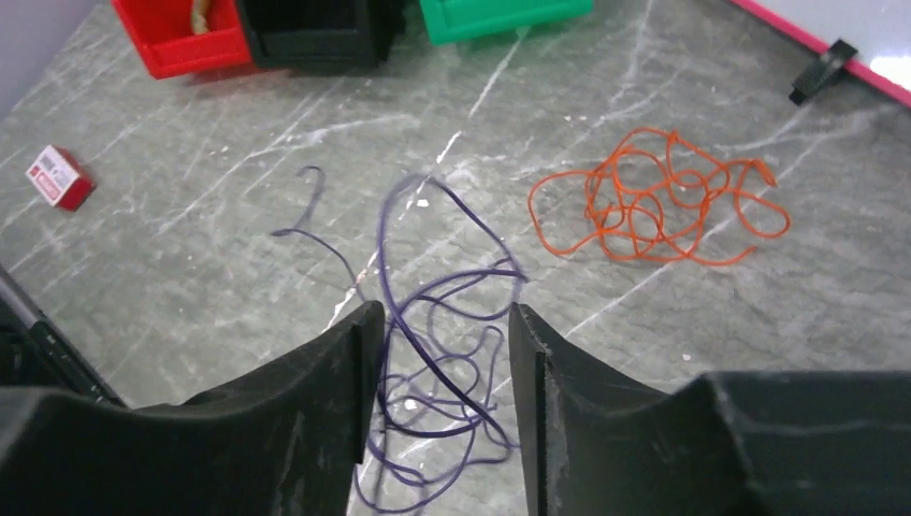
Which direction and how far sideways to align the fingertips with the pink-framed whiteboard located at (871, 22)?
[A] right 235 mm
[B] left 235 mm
A
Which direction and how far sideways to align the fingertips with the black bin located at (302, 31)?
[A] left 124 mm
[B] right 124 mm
A
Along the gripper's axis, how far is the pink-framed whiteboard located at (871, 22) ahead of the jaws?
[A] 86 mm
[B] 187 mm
B
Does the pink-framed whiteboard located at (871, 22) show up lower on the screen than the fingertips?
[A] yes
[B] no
B
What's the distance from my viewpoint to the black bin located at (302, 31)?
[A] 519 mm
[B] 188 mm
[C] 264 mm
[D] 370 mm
D
